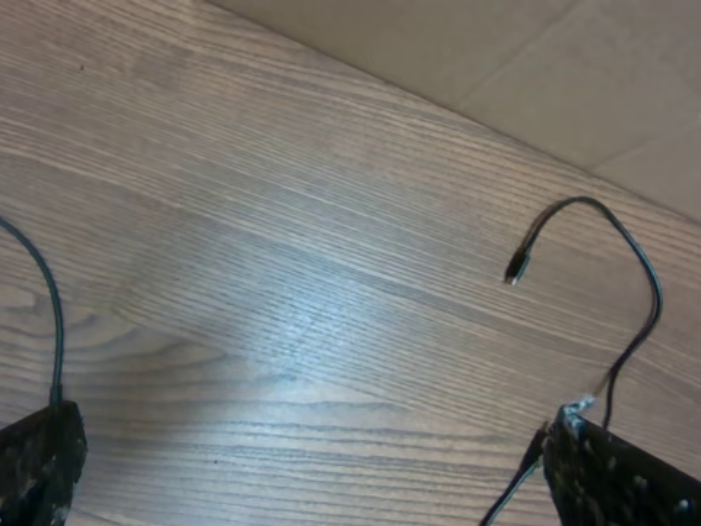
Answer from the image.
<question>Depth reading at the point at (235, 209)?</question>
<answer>Roughly 35.2 cm</answer>
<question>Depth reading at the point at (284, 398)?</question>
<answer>Roughly 34.6 cm</answer>
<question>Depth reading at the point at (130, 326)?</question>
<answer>Roughly 31.9 cm</answer>
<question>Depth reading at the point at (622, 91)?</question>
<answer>Roughly 34.8 cm</answer>
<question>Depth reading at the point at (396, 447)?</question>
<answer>Roughly 36.8 cm</answer>
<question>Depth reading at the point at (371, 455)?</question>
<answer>Roughly 36.1 cm</answer>
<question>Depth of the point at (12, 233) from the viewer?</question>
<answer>Roughly 30.2 cm</answer>
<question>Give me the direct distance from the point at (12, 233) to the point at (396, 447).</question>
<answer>Roughly 31.5 cm</answer>
